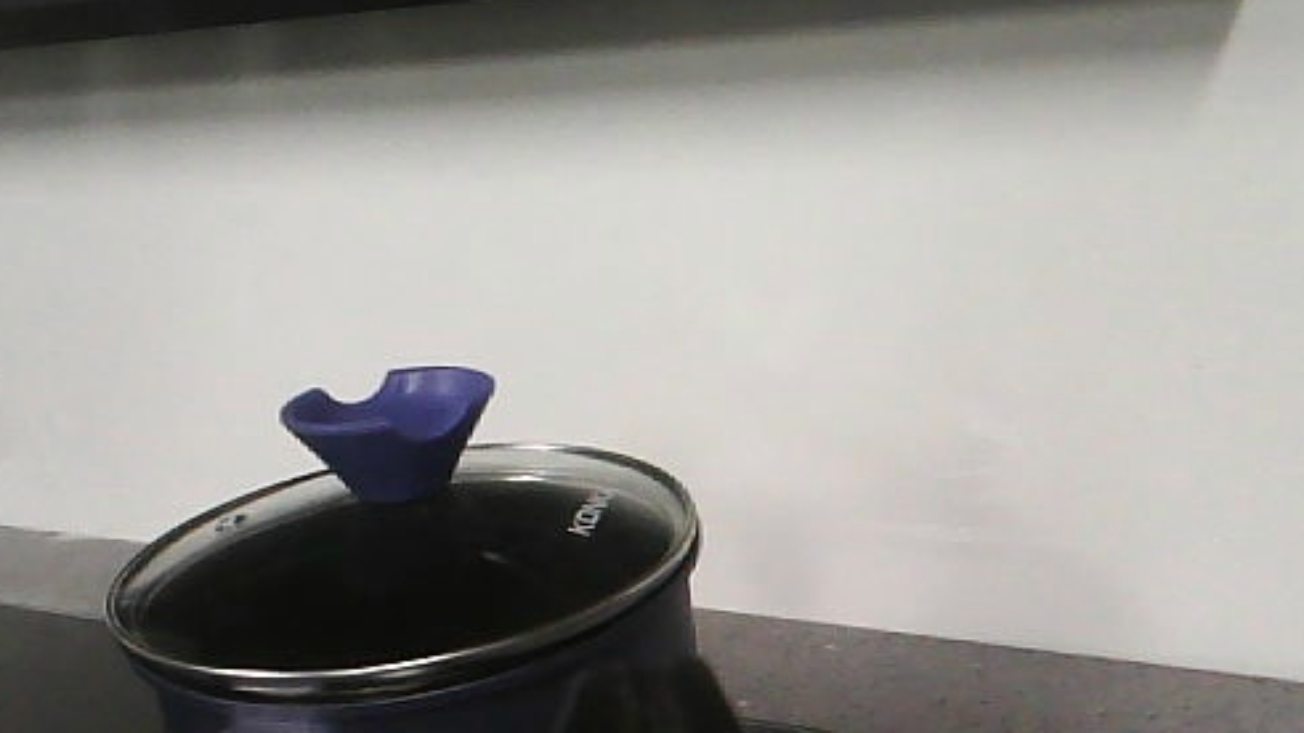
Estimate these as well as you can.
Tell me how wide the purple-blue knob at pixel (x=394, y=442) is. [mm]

About 49 mm across.

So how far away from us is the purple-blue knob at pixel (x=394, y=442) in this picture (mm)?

About 356 mm.

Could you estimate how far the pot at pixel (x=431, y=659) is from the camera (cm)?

The depth is 30.6 cm.

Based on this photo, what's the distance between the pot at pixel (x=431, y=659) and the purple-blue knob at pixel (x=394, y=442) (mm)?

Around 73 mm.

